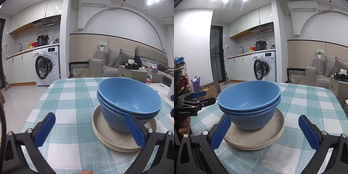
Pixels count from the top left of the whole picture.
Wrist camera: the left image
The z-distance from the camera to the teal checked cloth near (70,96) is 15.7 inches.
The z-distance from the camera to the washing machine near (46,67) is 52.3 inches.
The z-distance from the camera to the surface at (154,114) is 4.2 inches.
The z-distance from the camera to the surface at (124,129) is 5.7 inches.
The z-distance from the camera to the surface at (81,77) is 88.3 inches.
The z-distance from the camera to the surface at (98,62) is 54.4 inches.
